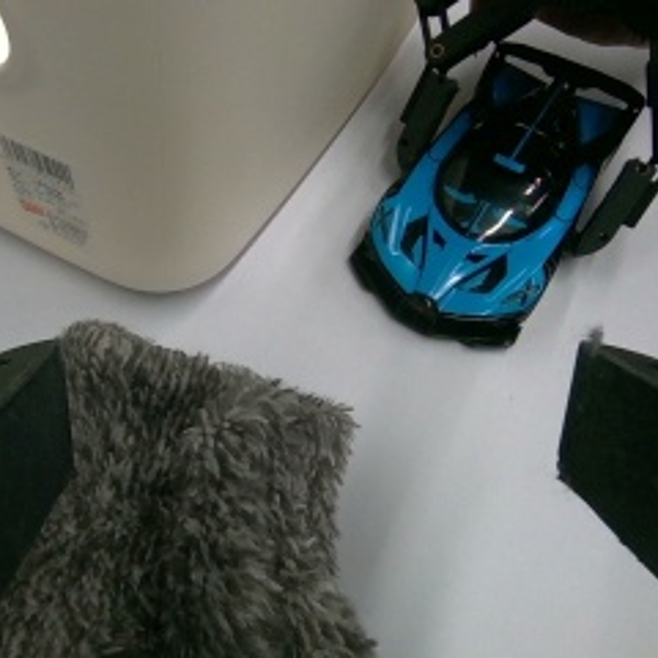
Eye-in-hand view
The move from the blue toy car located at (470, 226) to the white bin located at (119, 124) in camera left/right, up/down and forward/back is 11.0 centimetres to the left, 1.1 centimetres up and 7.6 centimetres back.
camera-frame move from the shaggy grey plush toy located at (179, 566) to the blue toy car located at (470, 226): 9.0 centimetres to the right, 7.8 centimetres up and 11.5 centimetres forward
